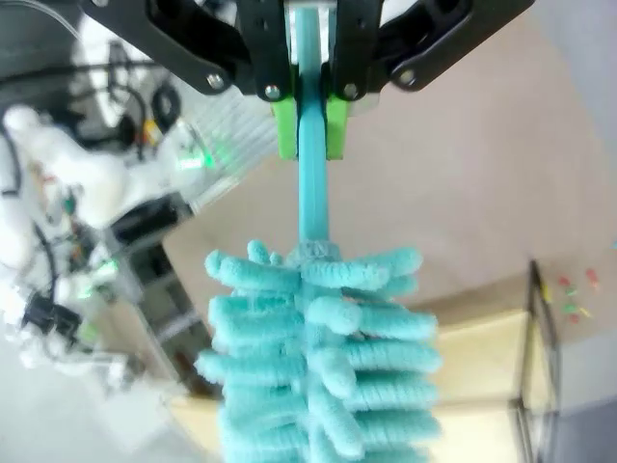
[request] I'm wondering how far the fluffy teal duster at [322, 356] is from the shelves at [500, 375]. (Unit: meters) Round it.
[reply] About 0.50 meters, straight-line.
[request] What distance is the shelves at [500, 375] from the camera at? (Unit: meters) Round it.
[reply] Roughly 0.45 meters from the viewpoint.
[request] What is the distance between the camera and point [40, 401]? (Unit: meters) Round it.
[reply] Roughly 2.22 meters.
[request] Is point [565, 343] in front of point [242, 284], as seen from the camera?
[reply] No
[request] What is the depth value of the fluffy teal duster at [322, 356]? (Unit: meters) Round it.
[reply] The depth is 0.09 meters.
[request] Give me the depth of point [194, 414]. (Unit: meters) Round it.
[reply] It's roughly 0.67 meters from the lens.
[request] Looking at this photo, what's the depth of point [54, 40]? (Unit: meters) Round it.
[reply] About 2.22 meters from the camera.
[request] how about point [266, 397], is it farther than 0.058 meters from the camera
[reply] Yes
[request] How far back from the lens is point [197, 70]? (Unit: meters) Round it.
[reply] I'd say 0.10 meters.
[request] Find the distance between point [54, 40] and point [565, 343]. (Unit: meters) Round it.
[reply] Roughly 3.78 meters.
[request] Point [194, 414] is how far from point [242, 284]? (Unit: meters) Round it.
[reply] Roughly 0.73 meters in a straight line.
